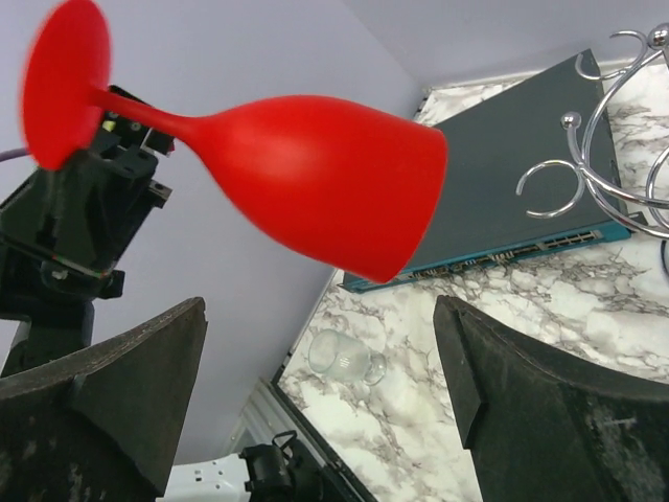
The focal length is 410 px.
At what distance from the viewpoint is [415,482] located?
0.543 m

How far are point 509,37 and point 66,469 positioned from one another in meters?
0.778

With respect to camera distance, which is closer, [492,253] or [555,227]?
[555,227]

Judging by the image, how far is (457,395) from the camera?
130 mm

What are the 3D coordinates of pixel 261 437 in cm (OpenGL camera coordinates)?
(-15.0, -36.3, -80.7)

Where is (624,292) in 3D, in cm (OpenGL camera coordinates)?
(32.5, -4.3, -45.9)

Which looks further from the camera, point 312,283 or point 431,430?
point 312,283

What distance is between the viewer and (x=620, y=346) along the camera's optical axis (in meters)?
0.440

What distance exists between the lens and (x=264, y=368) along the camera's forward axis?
2.912 feet

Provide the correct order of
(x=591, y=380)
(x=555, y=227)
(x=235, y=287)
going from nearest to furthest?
1. (x=591, y=380)
2. (x=555, y=227)
3. (x=235, y=287)

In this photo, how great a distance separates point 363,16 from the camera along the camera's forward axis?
2.615ft

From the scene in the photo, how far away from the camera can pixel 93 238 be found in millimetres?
238

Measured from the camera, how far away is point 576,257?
51.3cm

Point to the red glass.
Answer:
(314,173)

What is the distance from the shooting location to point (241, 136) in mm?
174

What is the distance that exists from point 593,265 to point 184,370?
20.27 inches

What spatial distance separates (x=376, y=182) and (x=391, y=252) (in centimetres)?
3.3

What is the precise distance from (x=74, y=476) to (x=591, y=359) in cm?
51.2
